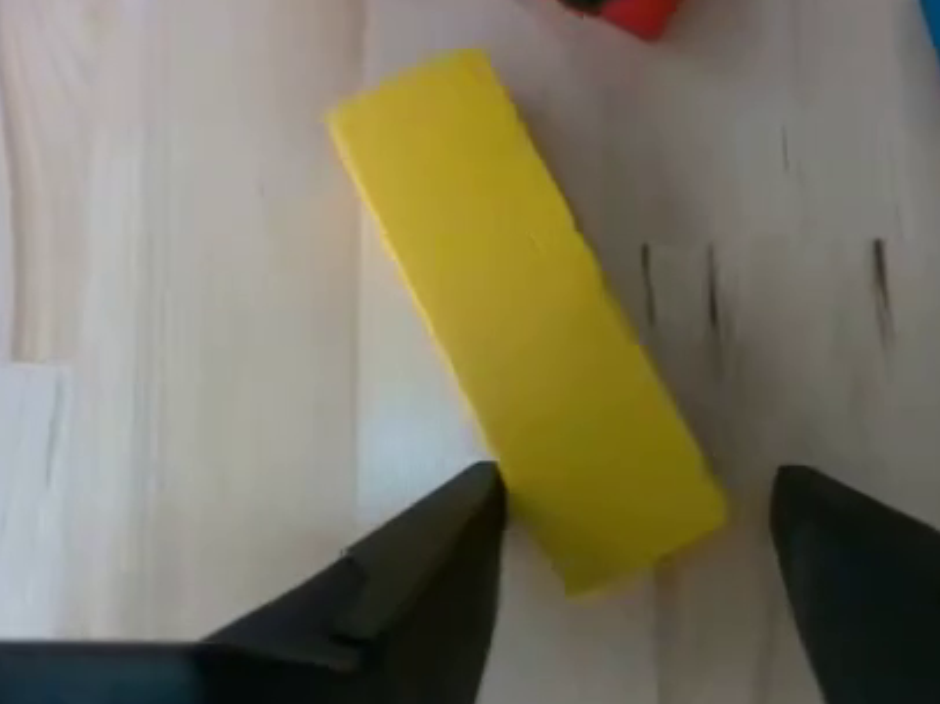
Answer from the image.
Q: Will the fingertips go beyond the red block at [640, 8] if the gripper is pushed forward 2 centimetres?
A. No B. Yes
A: A
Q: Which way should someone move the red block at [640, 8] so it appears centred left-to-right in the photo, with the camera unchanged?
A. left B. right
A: A
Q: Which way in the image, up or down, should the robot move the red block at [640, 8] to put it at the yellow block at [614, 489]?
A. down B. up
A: A
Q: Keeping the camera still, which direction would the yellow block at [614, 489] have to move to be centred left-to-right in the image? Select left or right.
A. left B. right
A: A
